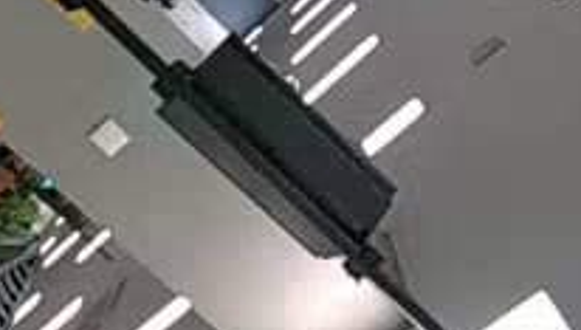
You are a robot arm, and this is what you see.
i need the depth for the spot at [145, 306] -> 17.1 feet.
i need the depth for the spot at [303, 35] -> 28.8 feet.
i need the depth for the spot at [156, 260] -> 8.4 feet.
